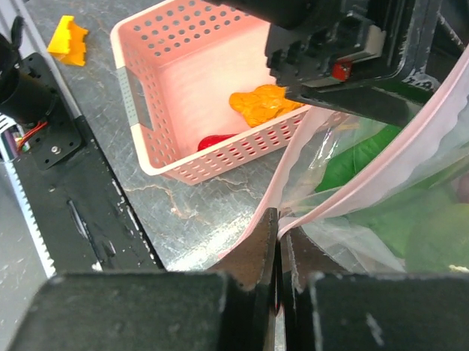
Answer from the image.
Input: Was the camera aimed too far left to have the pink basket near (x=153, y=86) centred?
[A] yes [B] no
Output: [B]
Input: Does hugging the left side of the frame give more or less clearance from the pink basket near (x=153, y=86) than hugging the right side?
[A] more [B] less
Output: [B]
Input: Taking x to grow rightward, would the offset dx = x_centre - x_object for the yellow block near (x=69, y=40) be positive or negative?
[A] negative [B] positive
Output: [B]
